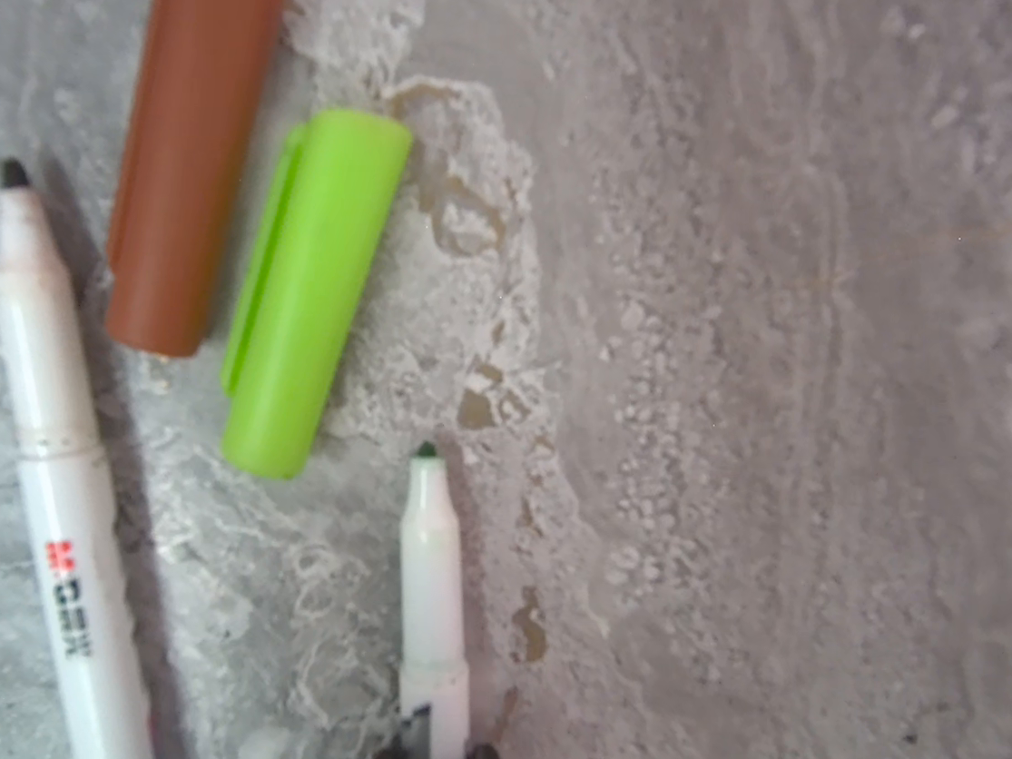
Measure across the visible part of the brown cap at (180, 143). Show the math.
Real size ≈ 1.3 cm
Edges: (128, 133), (244, 157)
Size in the image = √((244 − 128)² + (157 − 133)²) = 118 px
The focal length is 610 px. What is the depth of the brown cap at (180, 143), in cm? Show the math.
Distance = focal length × real size / size in the image = 610 × 1.3 / 118 = 6.7 cm
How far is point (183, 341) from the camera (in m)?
0.07
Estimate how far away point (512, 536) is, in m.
0.09
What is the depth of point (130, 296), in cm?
7.1
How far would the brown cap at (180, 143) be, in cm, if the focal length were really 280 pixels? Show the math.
Distance = focal length × real size / size in the image = 280 × 1.3 / 118 = 3.1 cm
